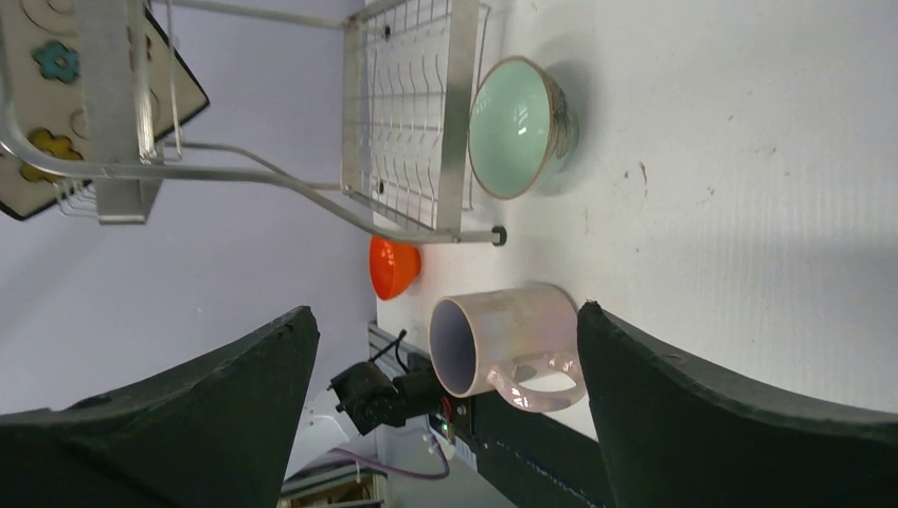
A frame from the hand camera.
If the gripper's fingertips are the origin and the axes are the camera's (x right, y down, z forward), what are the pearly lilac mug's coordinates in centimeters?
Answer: [4.4, 4.2, 21.9]
